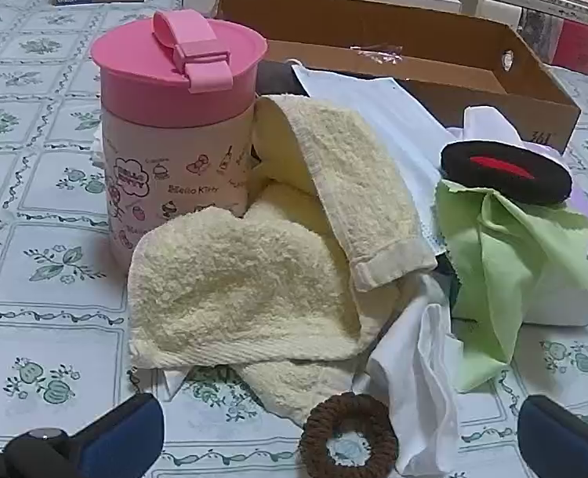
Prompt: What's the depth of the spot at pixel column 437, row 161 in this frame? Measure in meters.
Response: 0.355 m.

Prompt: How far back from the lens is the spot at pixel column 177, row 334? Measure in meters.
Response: 0.281 m.

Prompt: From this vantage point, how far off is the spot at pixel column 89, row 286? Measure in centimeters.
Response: 33.2 cm.

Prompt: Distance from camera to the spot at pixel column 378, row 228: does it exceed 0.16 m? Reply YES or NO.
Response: YES.

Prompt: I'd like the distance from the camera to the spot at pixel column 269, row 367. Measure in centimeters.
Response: 28.7 cm.

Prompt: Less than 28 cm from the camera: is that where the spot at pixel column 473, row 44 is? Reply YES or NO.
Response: NO.

